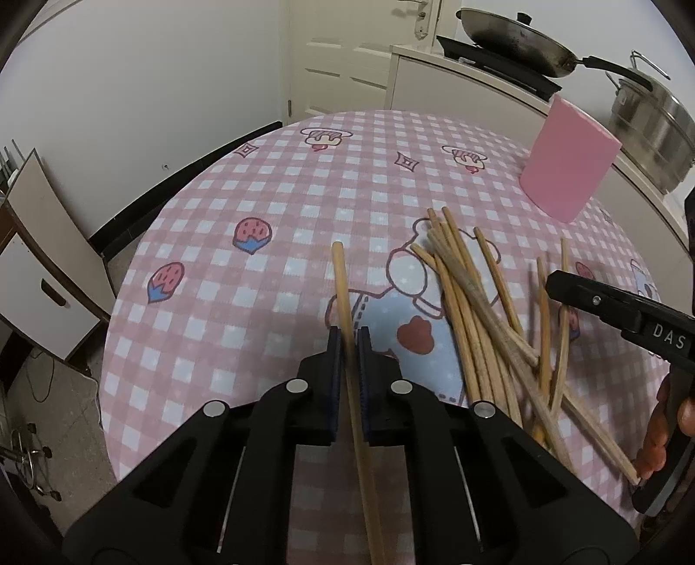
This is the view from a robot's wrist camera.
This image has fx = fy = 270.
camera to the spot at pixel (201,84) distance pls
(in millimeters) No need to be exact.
933 mm.
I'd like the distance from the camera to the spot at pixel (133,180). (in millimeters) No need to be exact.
955 mm.
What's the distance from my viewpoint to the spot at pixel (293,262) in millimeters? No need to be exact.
152 mm.
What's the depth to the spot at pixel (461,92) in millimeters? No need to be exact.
397 mm.
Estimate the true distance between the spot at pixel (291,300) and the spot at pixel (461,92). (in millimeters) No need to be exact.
498 mm.
